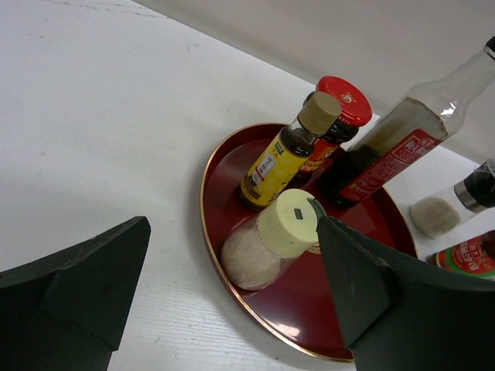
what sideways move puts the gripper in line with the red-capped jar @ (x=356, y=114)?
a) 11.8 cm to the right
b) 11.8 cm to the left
a
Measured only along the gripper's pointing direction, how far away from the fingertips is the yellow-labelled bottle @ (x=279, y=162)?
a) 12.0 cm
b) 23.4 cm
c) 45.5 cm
a
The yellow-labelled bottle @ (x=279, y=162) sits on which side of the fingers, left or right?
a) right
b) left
a
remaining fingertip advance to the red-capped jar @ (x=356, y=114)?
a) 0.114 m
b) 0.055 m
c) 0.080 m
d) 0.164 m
d
